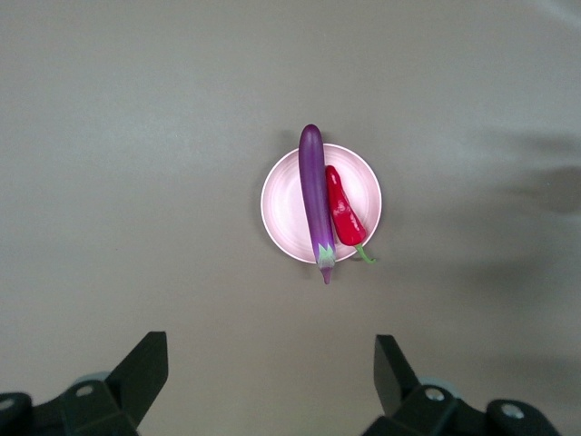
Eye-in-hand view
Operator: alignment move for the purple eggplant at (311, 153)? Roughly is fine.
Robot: 1 in right, then 5 in up
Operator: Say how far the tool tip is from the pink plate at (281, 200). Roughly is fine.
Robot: 17 in
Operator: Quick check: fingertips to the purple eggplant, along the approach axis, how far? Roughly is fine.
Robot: 15 in
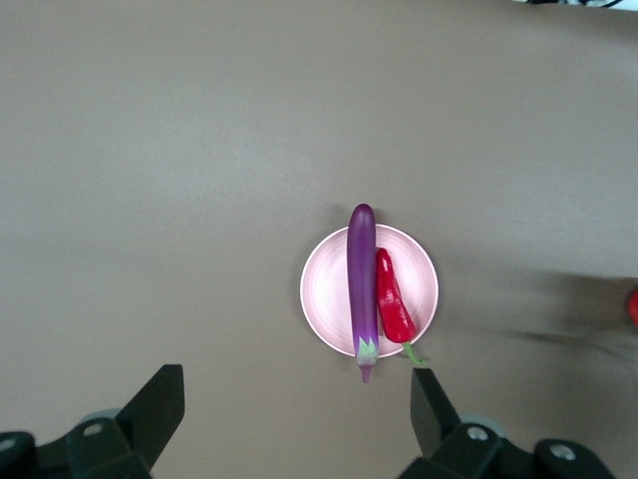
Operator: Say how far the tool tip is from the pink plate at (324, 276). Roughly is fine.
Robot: 16 in
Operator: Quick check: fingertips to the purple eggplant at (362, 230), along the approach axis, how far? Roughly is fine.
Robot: 14 in
